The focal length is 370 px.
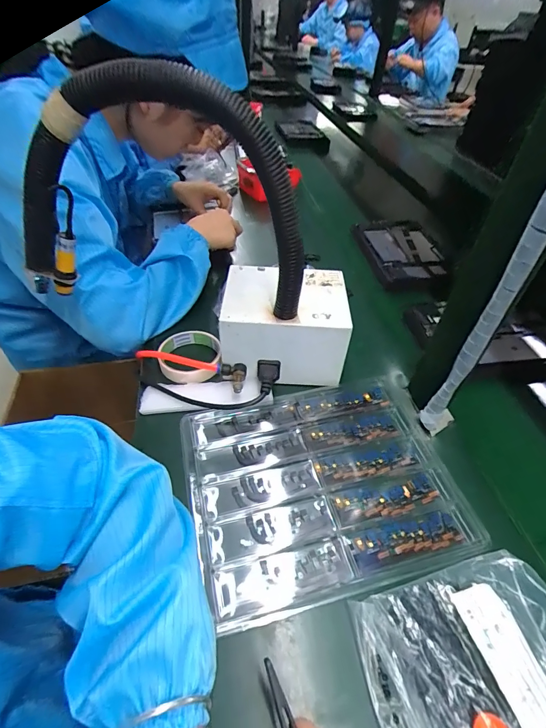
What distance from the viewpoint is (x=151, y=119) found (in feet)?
1.802

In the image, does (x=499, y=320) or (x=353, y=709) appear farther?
(x=499, y=320)

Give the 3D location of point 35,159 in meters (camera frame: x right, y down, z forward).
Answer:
(-0.217, -0.187, 0.336)

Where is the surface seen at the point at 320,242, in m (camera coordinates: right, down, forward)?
(0.095, -0.243, 0.735)

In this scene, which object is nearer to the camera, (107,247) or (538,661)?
(538,661)

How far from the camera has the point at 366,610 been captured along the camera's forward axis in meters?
0.308

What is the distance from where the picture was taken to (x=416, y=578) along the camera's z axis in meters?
0.330

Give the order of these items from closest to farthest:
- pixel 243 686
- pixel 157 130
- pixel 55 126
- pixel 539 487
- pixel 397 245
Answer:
pixel 243 686
pixel 55 126
pixel 539 487
pixel 157 130
pixel 397 245

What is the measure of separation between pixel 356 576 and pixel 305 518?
66 millimetres

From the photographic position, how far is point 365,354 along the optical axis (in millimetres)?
695

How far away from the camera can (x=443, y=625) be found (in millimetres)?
305

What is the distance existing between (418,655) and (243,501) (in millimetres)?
192

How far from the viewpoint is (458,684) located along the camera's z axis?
27.9cm

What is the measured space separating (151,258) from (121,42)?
265 mm

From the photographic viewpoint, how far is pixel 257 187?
3.327 feet

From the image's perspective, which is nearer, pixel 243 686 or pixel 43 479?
pixel 43 479

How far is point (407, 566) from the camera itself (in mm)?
338

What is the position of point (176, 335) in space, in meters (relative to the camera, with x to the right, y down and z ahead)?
(-0.141, -0.042, 0.535)

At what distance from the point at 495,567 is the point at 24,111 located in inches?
27.87

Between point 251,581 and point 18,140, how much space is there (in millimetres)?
565

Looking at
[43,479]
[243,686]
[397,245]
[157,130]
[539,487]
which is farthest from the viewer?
[397,245]

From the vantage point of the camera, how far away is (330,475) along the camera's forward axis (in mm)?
400

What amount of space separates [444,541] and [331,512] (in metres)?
0.111
